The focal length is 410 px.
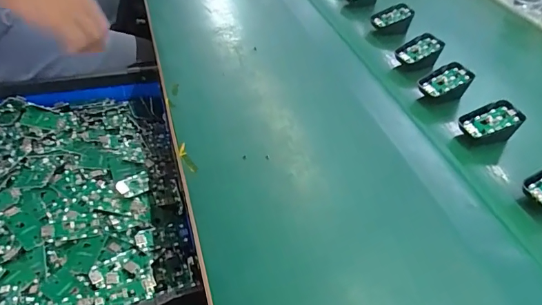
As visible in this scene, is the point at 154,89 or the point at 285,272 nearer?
the point at 285,272

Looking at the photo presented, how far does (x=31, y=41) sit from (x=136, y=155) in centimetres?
27.5

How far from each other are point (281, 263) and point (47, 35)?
52.2 cm

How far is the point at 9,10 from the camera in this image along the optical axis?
59.5 cm

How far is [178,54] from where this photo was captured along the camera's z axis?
1.880ft

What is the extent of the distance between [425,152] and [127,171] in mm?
388

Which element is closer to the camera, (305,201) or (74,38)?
(305,201)

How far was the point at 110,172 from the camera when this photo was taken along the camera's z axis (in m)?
0.553

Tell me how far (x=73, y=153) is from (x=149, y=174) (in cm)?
12.2

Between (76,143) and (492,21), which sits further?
(492,21)

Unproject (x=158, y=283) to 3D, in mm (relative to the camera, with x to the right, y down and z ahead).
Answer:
(-132, 153, 475)

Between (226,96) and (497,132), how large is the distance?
34.2 centimetres

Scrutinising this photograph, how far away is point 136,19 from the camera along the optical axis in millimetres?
1198

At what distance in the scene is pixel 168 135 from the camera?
0.631 meters

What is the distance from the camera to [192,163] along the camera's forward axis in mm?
460

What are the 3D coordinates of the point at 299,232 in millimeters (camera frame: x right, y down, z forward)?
(28, 80, 404)

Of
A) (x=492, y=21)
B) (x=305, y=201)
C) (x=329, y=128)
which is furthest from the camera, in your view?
(x=492, y=21)

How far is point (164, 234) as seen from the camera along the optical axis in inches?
19.95

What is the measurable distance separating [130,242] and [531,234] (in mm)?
462

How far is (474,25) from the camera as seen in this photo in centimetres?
79.8

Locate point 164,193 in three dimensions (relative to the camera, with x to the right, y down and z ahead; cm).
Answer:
(-14.4, 5.5, 55.0)

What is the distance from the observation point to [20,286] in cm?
44.0

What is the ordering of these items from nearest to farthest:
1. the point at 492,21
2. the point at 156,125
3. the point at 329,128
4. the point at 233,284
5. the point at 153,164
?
1. the point at 233,284
2. the point at 329,128
3. the point at 153,164
4. the point at 156,125
5. the point at 492,21
